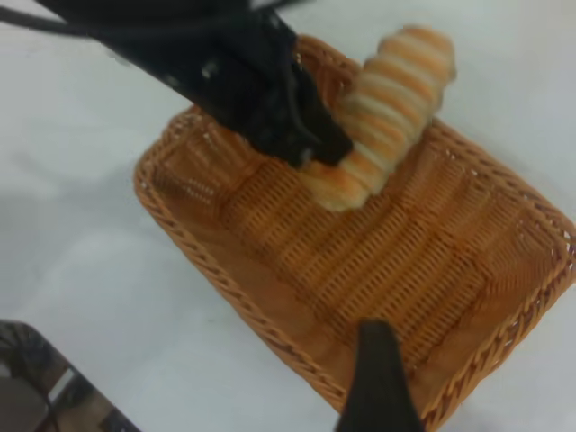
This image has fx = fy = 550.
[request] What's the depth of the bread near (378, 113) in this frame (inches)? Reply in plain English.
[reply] The depth of the bread near (378, 113) is 15 in.
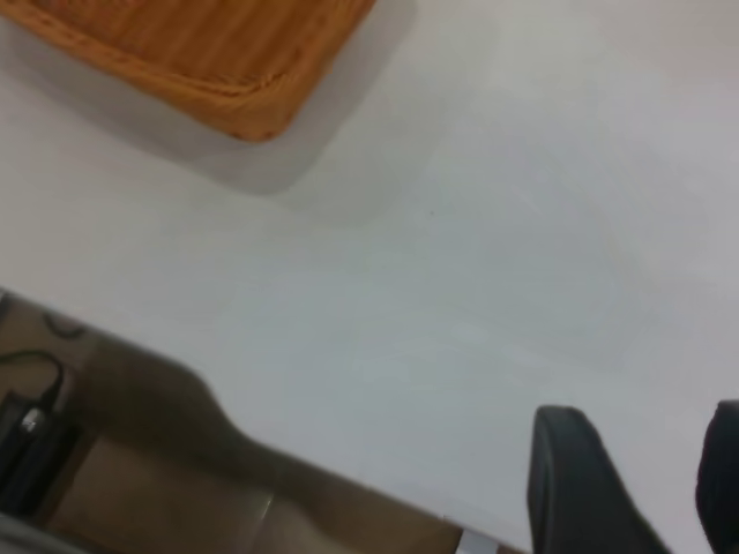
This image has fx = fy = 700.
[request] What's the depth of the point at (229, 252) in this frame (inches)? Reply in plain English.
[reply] The depth of the point at (229, 252) is 17 in.
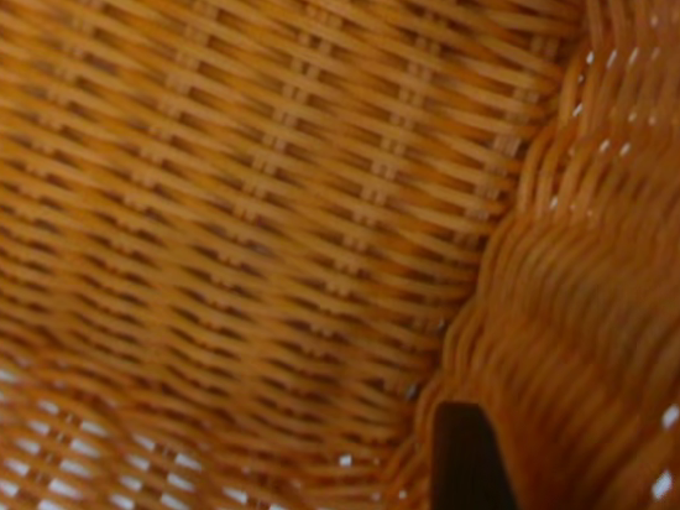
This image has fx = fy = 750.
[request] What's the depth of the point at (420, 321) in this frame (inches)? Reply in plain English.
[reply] The depth of the point at (420, 321) is 7 in.
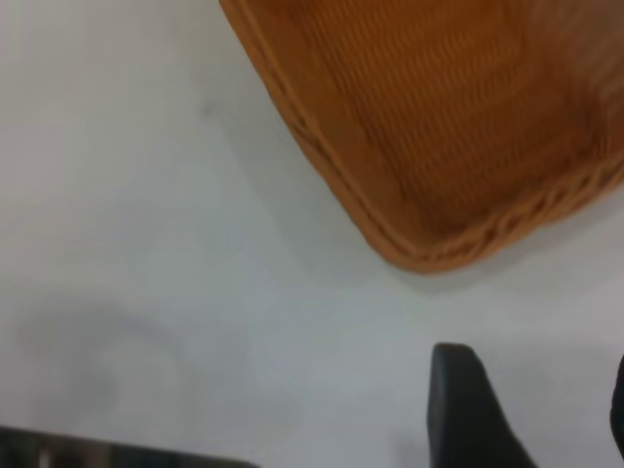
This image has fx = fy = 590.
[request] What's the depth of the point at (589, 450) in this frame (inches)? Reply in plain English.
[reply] The depth of the point at (589, 450) is 13 in.
